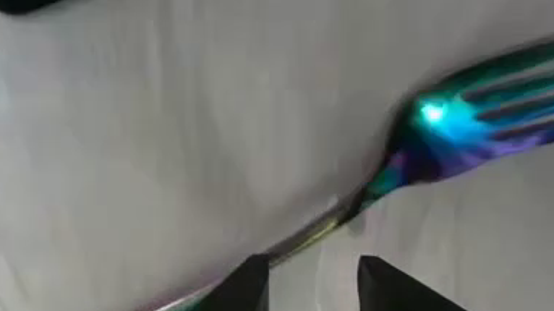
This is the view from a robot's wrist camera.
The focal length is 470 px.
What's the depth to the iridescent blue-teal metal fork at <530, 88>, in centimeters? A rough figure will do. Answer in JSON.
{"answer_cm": 9}

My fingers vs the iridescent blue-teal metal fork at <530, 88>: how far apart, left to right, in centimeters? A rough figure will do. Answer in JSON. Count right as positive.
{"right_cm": 4}

